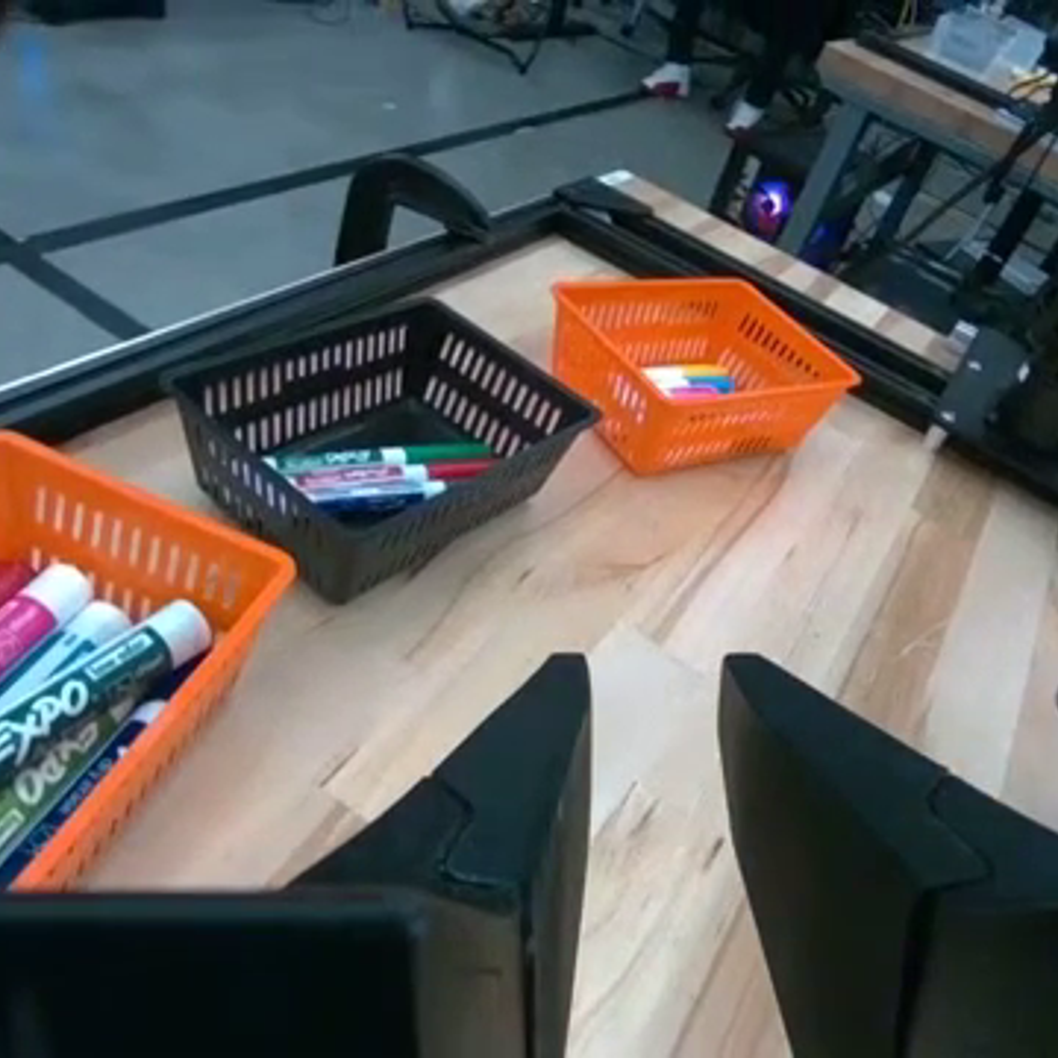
[INFO] breadth of the black basket located at (404, 377): 6 inches.
[INFO] the black basket located at (404, 377) camera range: 19 inches.
